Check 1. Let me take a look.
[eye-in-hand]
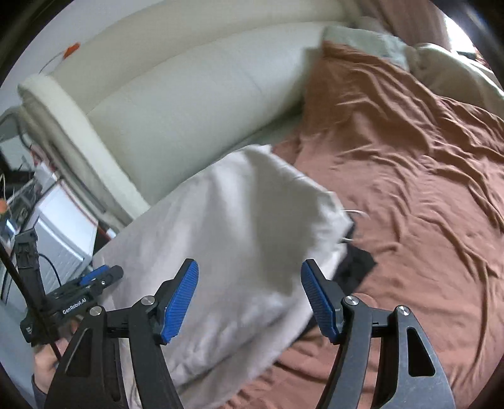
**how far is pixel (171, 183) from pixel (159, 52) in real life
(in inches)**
20.9 inches.

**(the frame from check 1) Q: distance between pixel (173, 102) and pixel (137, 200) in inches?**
14.6 inches.

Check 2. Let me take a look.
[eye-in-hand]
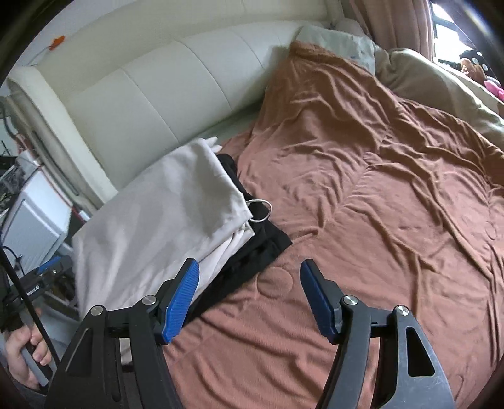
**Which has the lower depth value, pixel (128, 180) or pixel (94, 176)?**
Pixel (94, 176).

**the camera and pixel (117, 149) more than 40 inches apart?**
No.

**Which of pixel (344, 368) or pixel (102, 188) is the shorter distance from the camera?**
Pixel (344, 368).

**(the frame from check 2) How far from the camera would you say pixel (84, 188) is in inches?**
20.1 inches.

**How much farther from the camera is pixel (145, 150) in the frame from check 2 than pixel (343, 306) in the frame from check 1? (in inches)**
21.6 inches.

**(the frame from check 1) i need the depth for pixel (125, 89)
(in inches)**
19.7 inches.

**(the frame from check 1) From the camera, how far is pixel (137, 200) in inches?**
23.5 inches.

